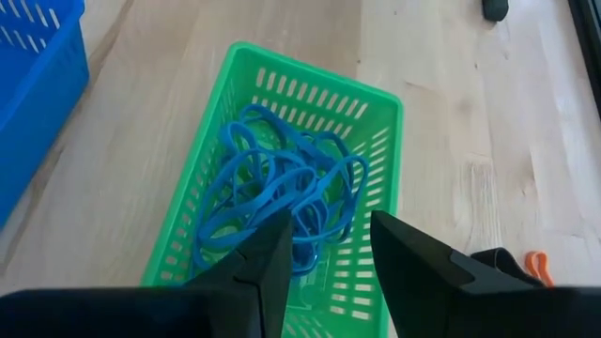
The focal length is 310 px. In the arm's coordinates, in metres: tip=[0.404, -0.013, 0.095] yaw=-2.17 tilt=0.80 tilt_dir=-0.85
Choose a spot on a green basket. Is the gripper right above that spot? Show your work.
Green basket: at (322, 101)
Where the gripper would land: (290, 250)
Offset right in the image ≈ 0.018 m
Offset up in the image ≈ 0.096 m
Image right, in the arm's axes = (cos(yaw), sin(yaw)) = (cos(-2.17), sin(-2.17)) = (-0.564, -0.826)
Image up, in the arm's axes = (-sin(yaw), cos(yaw)) = (0.826, -0.564)
Move = offset right × image right + offset up × image up = 0.018 × (-0.564, -0.826) + 0.096 × (0.826, -0.564) = (0.069, -0.069) m
Goal = tip + move = (0.404, -0.013) + (0.069, -0.069) = (0.473, -0.082) m
Length of the move = √(0.069² + (-0.069)²) = 0.098 m
Lined up (within 0.02 m)? 0.098 ≥ 0.02, so no
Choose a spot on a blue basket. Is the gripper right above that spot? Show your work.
Blue basket: at (44, 74)
Where the gripper would land: (290, 250)
Offset right in the image ≈ -0.128 m
Offset up in the image ≈ 0.072 m
Image right, in the arm's axes = (cos(yaw), sin(yaw)) = (cos(-2.17), sin(-2.17)) = (-0.564, -0.826)
Image up, in the arm's axes = (-sin(yaw), cos(yaw)) = (0.826, -0.564)
Move = offset right × image right + offset up × image up = -0.128 × (-0.564, -0.826) + 0.072 × (0.826, -0.564) = (0.132, 0.065) m
Goal = tip + move = (0.404, -0.013) + (0.132, 0.065) = (0.536, 0.052) m
Length of the move = √(0.132² + 0.065²) = 0.147 m
Lined up (within 0.02 m)? 0.147 ≥ 0.02, so no
